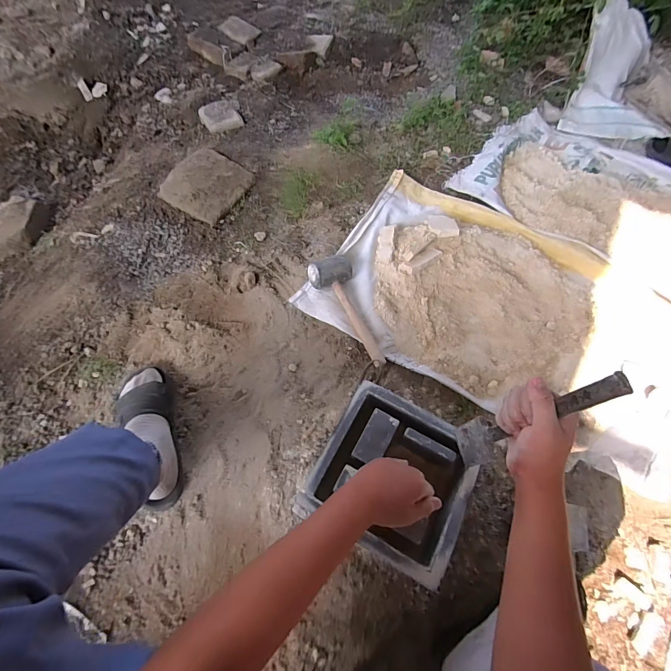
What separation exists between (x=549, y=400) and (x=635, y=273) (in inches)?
33.99

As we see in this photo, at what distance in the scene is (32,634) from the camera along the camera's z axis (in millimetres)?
249

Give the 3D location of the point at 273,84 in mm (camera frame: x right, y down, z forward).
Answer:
(-212, -862, 1202)

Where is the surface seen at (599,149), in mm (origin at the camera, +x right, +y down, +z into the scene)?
(824, -582, 1095)

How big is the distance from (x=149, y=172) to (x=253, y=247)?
0.426 m

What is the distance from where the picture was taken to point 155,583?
618 mm

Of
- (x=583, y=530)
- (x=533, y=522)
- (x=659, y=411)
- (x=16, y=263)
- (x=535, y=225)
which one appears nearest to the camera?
(x=533, y=522)

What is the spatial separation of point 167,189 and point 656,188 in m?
1.384

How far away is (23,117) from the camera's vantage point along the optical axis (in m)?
1.405

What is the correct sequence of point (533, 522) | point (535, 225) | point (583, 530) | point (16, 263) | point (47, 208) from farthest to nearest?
point (47, 208) > point (16, 263) > point (535, 225) > point (583, 530) > point (533, 522)

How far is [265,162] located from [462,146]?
24.06 inches

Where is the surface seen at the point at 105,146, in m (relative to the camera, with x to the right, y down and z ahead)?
(-0.857, -0.704, 1.308)

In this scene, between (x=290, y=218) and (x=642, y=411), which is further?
(x=290, y=218)

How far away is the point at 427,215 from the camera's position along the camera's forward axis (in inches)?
37.18

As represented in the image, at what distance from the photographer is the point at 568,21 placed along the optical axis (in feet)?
4.004

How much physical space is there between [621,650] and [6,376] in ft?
4.125

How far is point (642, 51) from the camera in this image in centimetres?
119.4

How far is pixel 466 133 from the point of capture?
3.688 feet

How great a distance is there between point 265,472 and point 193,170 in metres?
0.805

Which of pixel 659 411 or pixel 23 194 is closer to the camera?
pixel 659 411

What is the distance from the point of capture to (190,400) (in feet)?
2.503

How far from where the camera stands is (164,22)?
53.97 inches

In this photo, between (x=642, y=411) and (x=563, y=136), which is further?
(x=563, y=136)
